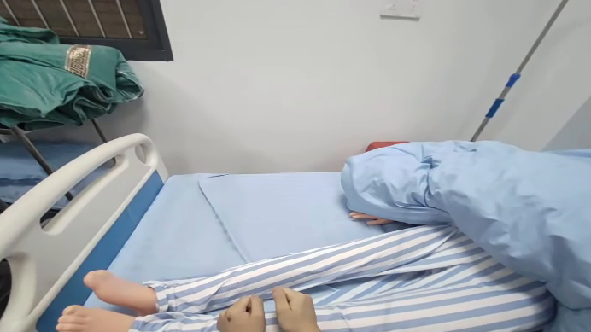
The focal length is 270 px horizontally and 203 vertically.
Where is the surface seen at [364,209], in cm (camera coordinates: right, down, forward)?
(21.4, 18.0, 81.6)

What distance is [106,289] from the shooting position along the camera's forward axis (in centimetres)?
38.3

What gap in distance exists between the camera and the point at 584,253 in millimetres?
366

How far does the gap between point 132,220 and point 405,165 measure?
2.633 ft

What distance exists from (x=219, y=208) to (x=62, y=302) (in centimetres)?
49.0

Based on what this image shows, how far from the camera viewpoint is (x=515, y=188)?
50.4 cm

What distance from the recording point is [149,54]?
4.239 ft

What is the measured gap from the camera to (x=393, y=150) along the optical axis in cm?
80.1

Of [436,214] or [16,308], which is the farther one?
[436,214]

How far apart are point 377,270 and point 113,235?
0.665 meters

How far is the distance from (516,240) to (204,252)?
67.6cm

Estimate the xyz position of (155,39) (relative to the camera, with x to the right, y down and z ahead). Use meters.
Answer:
(-0.582, -0.664, 1.281)

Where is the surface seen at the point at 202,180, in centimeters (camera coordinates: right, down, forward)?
(-36.7, 7.8, 104.7)

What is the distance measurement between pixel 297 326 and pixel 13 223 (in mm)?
493

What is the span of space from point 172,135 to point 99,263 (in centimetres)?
110.9

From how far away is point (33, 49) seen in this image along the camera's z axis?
0.946 meters

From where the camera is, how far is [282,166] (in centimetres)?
165.0

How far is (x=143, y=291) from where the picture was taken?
0.425 meters

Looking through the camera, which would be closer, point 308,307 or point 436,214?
point 308,307

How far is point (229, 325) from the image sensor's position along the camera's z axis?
1.121 ft
